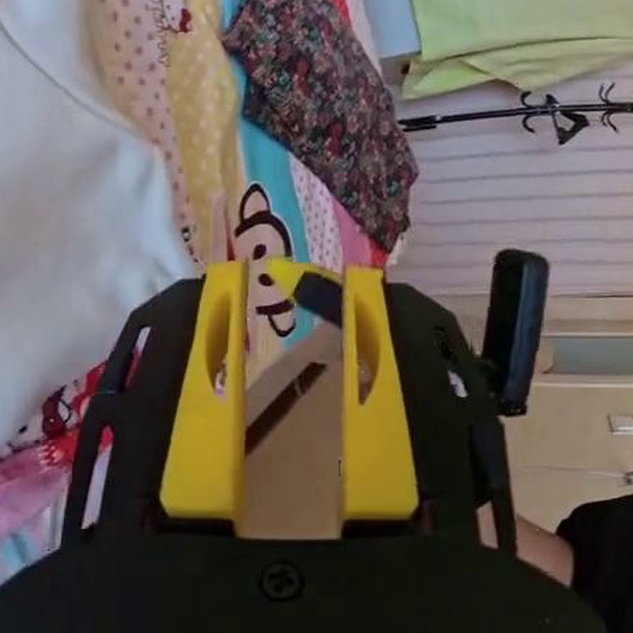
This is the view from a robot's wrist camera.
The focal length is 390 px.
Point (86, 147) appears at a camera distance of 9 inches.
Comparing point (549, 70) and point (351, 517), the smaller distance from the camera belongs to point (351, 517).
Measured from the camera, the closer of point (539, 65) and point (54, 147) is point (54, 147).
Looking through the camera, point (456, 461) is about 3 inches away.
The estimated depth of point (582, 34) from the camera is 46 inches.
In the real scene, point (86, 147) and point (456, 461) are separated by 11 inches, point to point.
